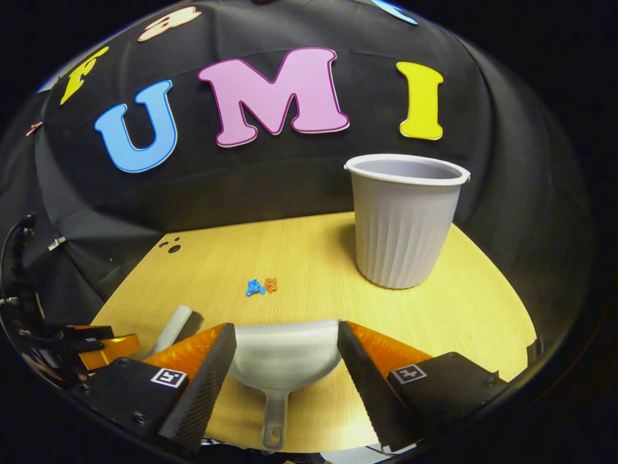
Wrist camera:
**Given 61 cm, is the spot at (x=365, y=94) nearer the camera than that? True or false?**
true

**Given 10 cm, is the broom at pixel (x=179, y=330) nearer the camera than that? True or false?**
false

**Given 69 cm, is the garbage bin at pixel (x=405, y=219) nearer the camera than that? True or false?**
true

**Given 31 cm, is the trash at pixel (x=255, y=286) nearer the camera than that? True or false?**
false

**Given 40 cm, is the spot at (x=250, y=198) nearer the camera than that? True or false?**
false

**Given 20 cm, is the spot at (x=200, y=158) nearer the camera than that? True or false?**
false

